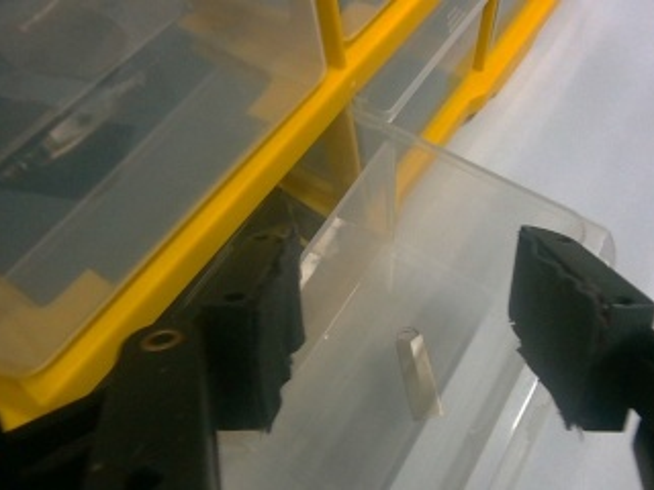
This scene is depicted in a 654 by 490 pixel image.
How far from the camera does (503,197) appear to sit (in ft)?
0.44

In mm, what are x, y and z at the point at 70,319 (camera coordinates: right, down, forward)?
(-58, 17, 106)

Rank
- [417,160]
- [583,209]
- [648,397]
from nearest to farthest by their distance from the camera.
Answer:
[648,397]
[417,160]
[583,209]

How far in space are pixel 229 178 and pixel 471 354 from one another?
147 mm

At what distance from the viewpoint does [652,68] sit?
0.878 ft

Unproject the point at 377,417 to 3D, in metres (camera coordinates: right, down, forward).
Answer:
(0.023, 0.080, 0.203)

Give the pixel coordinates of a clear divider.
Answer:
(356, 239)

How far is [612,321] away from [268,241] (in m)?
0.07

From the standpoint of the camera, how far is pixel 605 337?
68 mm

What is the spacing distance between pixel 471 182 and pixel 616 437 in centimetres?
13.9

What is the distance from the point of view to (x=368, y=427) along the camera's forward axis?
0.662 ft

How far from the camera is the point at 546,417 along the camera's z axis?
0.19 meters

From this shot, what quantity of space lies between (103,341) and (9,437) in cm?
4.6

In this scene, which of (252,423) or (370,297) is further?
(370,297)

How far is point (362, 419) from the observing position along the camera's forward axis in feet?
0.67

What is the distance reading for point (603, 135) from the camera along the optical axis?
251 millimetres

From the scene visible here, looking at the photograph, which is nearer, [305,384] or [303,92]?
[303,92]

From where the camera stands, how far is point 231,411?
0.261 feet
